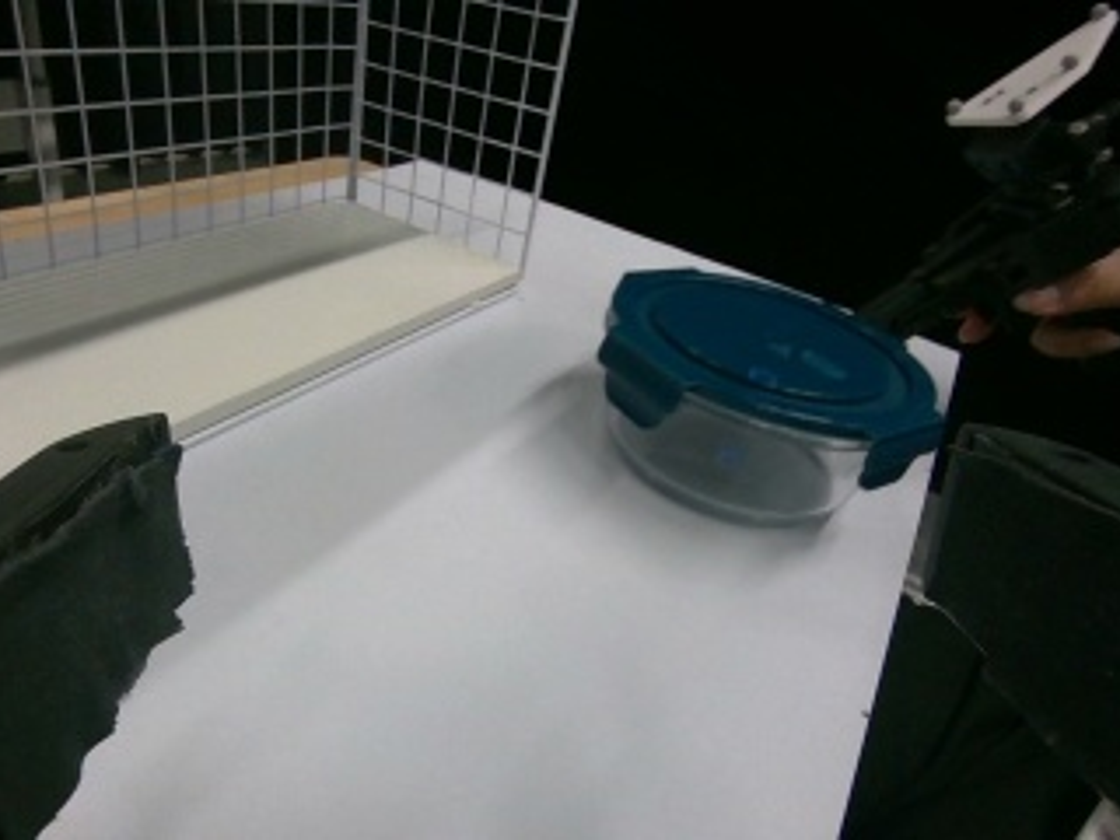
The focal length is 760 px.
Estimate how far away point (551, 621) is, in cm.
26.9
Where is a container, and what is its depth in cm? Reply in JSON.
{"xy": [768, 393], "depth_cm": 31.5}
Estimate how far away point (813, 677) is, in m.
0.267
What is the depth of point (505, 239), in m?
0.593
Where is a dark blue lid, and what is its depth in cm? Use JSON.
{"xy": [722, 337], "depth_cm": 35.4}
